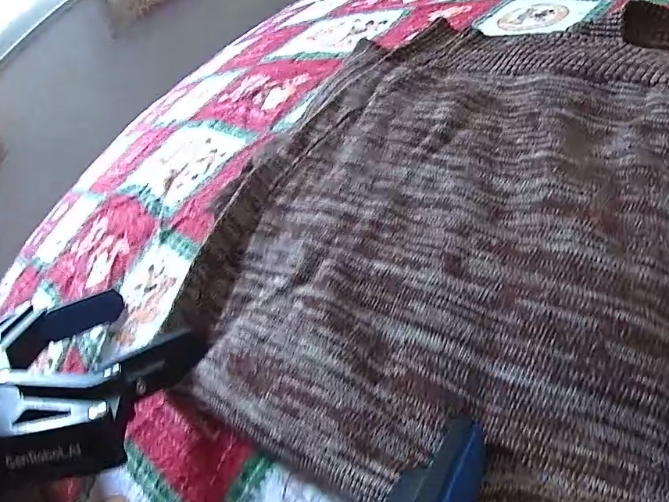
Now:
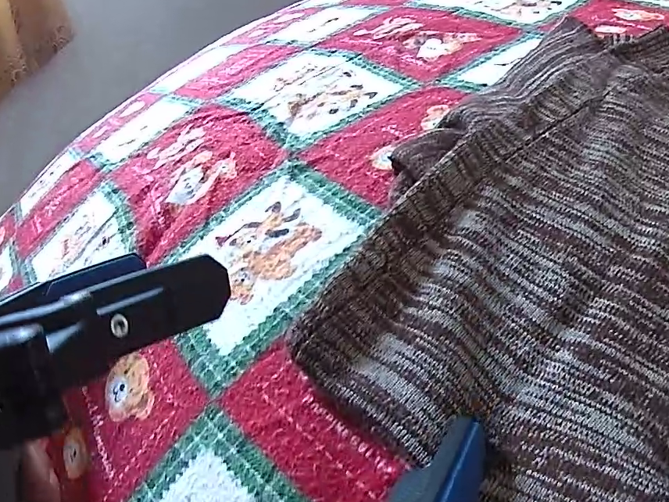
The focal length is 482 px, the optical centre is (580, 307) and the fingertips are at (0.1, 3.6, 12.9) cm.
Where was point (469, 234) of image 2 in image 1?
[250, 255]
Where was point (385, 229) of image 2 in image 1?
[196, 267]
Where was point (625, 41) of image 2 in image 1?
[404, 45]
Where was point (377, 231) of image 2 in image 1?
[191, 270]
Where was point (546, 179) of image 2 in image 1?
[303, 190]
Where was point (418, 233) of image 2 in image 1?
[219, 264]
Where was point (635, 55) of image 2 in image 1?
[409, 55]
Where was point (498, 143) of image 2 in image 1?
[272, 173]
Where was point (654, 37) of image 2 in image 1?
[429, 33]
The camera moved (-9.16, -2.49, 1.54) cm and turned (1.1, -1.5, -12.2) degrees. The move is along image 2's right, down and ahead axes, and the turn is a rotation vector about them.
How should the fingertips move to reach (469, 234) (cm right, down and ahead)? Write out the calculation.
Same point in image 1: (250, 255)
Lens distortion: too large to triangulate
Estimated depth ≈ 15.1 cm
Right of the camera ≈ -3.6 cm
Down from the camera ≈ -2.4 cm
From the fingertips = (right, down, depth) - fingertips = (-3.6, -2.4, 15.1) - (0.1, 3.6, 12.9) = (-3.7, -6.0, 2.2) cm
If I closed now, would that point be between the fingertips? no
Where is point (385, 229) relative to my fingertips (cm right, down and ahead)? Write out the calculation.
Same point in image 1: (196, 267)
Lens distortion: too large to triangulate
Estimated depth ≈ 14.4 cm
Right of the camera ≈ -6.3 cm
Down from the camera ≈ -2.5 cm
From the fingertips = (right, down, depth) - fingertips = (-6.3, -2.5, 14.4) - (0.1, 3.6, 12.9) = (-6.4, -6.1, 1.5) cm
If I closed now, would that point be between the fingertips? no
